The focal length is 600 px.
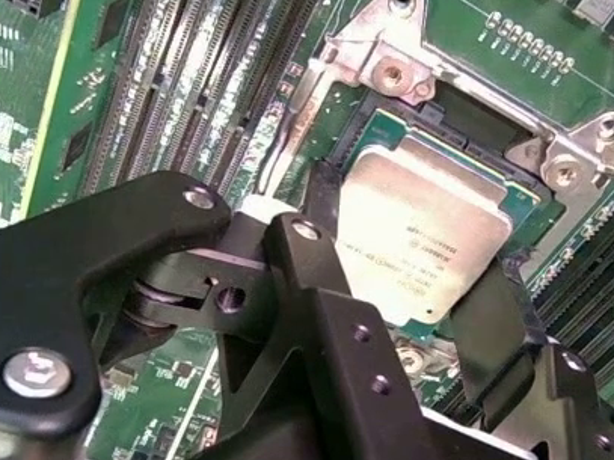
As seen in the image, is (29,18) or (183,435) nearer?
(29,18)

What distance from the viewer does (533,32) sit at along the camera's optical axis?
0.126 m

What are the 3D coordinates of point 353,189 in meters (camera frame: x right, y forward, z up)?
(0.011, 0.141, 0.009)

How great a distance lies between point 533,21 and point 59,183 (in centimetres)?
10.7

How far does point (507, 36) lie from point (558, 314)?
3.11 inches

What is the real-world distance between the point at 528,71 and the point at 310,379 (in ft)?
0.290

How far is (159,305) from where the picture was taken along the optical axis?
101 millimetres

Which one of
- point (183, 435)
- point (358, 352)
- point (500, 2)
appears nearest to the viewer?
point (358, 352)

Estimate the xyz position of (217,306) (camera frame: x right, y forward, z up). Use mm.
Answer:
(-15, 105, -14)

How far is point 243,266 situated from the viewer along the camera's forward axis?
0.339ft

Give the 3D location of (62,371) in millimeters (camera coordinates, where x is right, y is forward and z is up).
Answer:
(-26, 65, -15)

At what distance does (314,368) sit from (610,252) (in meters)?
0.106

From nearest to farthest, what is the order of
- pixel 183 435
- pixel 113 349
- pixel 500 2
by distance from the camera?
pixel 113 349 < pixel 500 2 < pixel 183 435

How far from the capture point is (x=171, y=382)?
194 mm

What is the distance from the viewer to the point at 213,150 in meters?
0.147

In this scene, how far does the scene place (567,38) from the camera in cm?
12.6

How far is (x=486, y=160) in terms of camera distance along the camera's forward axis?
0.139 m

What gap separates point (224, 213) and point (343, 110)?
4.6 centimetres

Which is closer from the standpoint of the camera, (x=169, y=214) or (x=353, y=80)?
(x=169, y=214)

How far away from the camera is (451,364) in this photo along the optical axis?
0.174 meters

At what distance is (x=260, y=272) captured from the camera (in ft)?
0.344

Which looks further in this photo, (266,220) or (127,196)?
(266,220)

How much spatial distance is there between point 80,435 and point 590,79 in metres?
0.122
